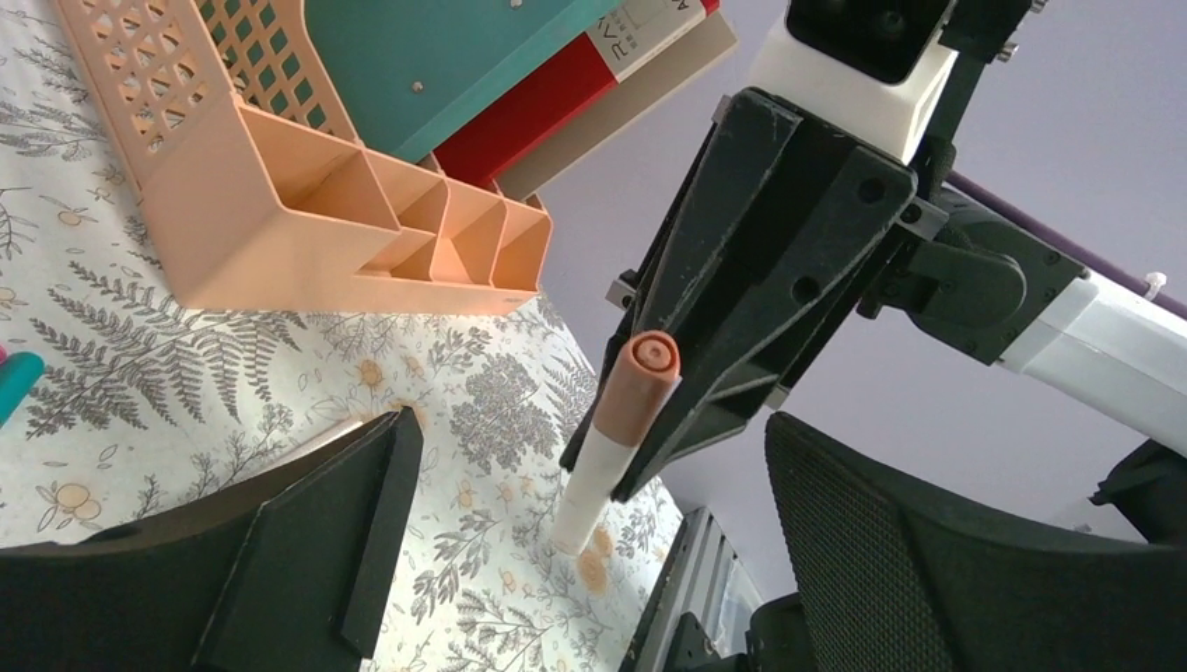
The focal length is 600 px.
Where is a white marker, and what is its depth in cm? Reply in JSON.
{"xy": [644, 371], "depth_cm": 11.8}
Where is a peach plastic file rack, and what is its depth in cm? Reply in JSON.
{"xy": [298, 223], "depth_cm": 29.1}
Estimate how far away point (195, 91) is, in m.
0.300
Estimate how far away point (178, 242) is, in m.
0.306
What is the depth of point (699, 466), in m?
0.783
